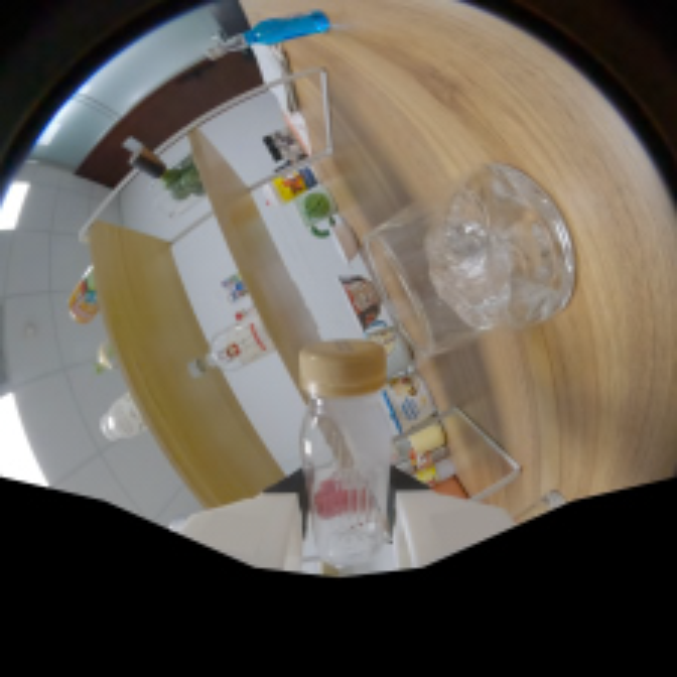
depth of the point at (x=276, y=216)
approximately 195.6 centimetres

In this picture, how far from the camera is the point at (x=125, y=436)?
approximately 23.4 centimetres

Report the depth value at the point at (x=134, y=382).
approximately 20.6 centimetres

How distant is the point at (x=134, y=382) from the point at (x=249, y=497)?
approximately 20.6 centimetres

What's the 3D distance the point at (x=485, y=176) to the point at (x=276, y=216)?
approximately 217.4 centimetres

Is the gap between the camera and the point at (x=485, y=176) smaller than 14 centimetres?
yes

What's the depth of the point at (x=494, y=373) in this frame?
approximately 21.4 centimetres

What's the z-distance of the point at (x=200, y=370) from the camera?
approximately 22.7 centimetres

